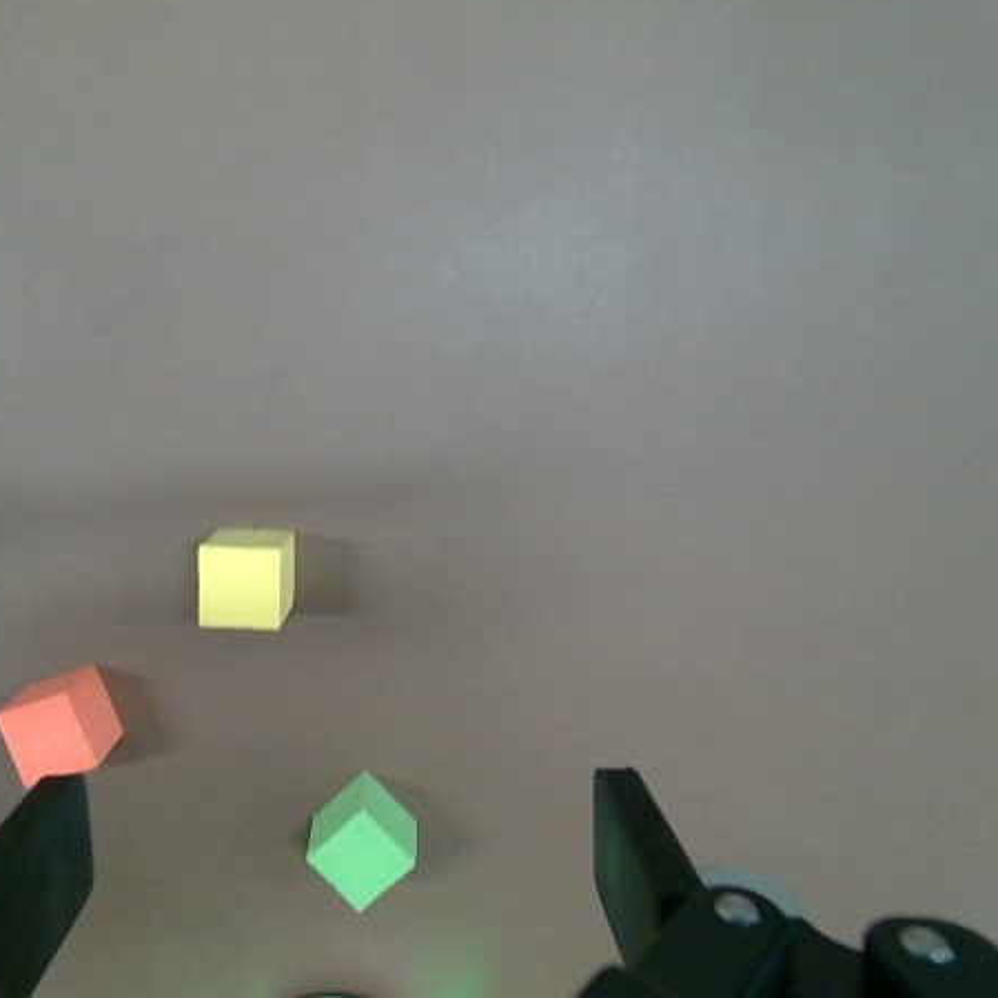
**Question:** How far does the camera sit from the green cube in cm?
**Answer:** 64.2 cm

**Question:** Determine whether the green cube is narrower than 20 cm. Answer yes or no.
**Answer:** Yes

